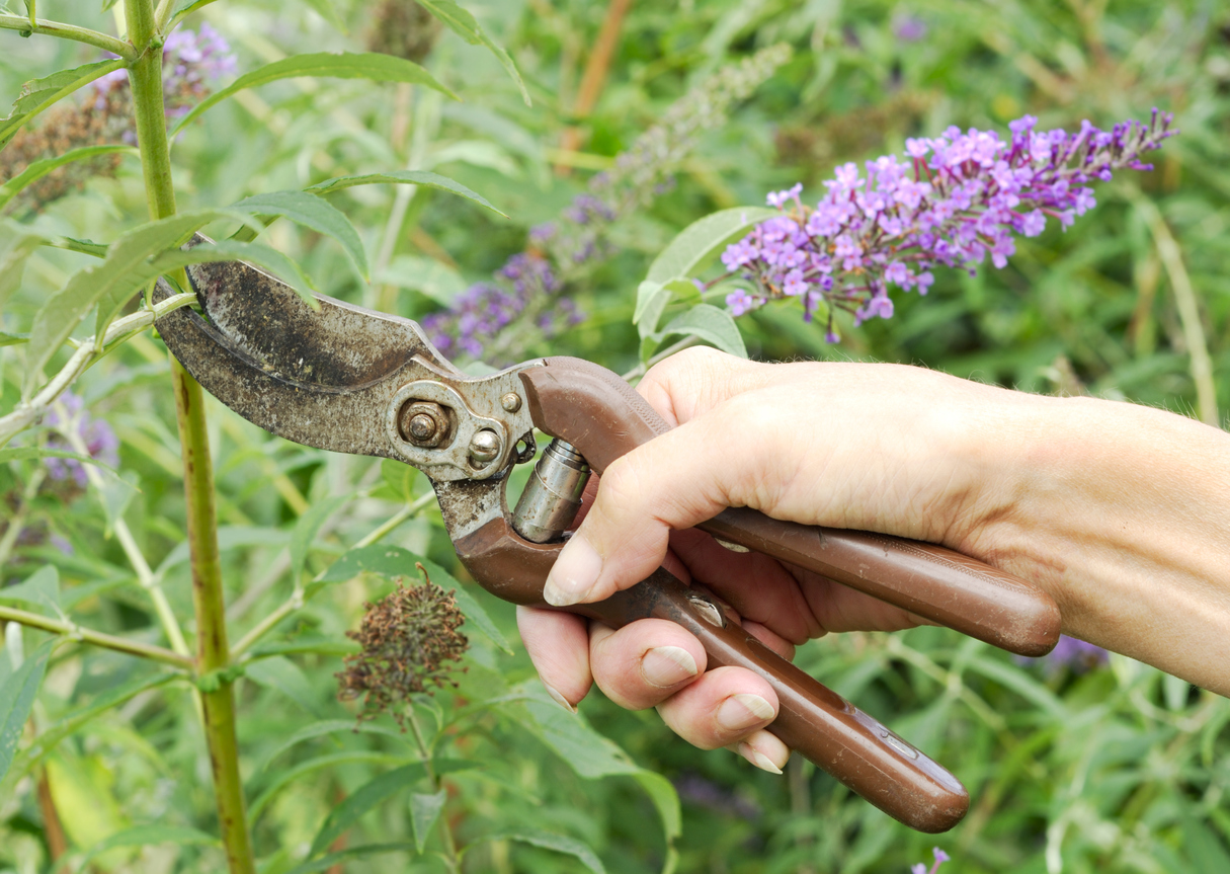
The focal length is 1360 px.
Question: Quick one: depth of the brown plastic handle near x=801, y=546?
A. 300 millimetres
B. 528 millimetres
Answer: A. 300 millimetres

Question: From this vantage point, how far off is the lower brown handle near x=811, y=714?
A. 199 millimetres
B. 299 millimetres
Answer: B. 299 millimetres

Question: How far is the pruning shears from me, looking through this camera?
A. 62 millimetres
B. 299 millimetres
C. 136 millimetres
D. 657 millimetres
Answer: B. 299 millimetres

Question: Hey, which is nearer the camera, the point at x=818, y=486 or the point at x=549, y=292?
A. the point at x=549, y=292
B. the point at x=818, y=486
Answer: B. the point at x=818, y=486

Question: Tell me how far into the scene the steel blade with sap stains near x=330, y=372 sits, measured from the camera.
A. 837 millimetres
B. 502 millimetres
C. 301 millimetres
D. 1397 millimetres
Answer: C. 301 millimetres

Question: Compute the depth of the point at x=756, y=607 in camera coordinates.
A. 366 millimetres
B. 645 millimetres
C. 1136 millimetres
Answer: A. 366 millimetres

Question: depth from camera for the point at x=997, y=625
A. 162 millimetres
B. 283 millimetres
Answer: B. 283 millimetres

